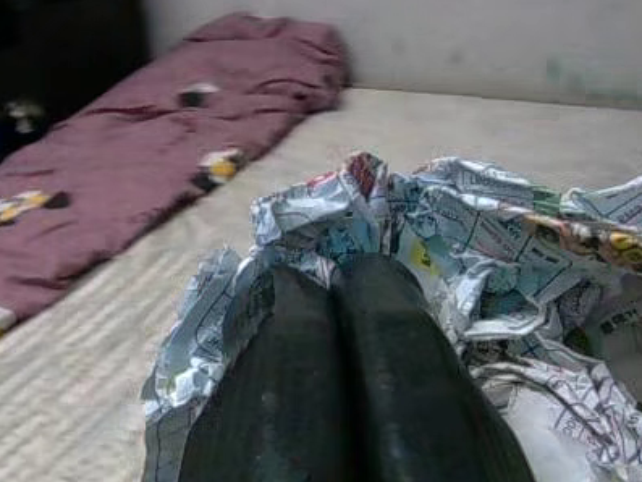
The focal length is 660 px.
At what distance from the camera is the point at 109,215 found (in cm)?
90.6

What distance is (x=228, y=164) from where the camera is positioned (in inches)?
40.52

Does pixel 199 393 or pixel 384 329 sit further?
pixel 199 393

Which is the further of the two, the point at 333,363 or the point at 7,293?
the point at 7,293

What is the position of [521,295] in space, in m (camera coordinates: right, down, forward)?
(0.034, 0.009, 0.114)

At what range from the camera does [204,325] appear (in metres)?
0.11

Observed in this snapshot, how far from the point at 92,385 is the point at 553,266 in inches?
24.09

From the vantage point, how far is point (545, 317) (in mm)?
113

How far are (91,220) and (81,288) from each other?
13.8cm

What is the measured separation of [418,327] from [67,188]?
3.311 feet

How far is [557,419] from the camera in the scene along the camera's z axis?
10.2cm

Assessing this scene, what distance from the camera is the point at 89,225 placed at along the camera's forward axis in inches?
35.05

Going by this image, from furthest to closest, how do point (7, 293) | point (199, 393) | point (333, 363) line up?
point (7, 293) → point (199, 393) → point (333, 363)

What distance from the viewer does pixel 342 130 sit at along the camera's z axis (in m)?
1.14

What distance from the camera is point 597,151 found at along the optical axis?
967 mm

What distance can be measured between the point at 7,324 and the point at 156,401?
710mm

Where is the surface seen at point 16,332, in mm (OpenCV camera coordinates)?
(-351, 106, 732)

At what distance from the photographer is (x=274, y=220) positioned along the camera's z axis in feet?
0.36

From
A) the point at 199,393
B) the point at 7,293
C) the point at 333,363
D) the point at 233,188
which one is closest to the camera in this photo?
the point at 333,363

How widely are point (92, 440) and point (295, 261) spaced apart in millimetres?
542

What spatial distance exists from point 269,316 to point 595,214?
0.07 metres

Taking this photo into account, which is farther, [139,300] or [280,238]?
[139,300]

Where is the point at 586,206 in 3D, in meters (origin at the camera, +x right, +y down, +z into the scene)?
(0.044, -0.006, 0.113)
